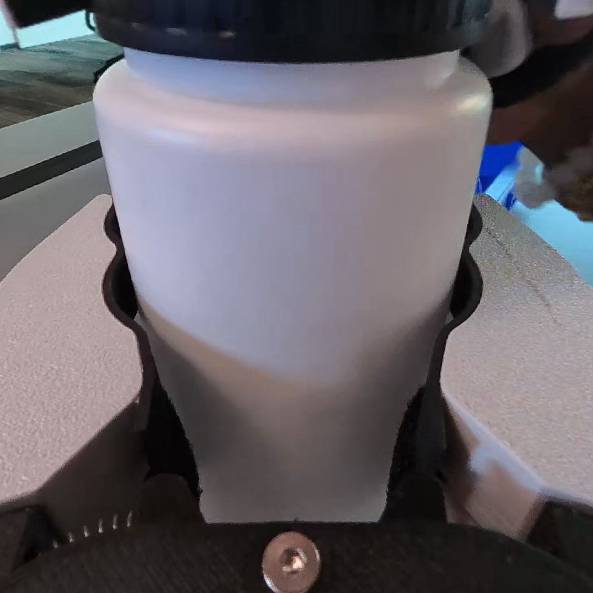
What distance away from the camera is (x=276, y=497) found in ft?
0.356

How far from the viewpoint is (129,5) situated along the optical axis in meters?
0.058

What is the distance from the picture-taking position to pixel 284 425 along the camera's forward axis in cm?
9.5

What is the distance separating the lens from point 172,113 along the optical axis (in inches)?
2.47

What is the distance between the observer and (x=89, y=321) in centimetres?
8.5

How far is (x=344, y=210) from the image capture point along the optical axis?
0.219ft

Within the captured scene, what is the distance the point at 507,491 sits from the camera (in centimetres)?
6.8

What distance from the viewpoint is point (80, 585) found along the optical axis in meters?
0.053

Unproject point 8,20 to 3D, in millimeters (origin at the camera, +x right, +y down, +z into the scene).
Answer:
(-50, -48, 78)

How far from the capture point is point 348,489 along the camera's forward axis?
0.359 ft
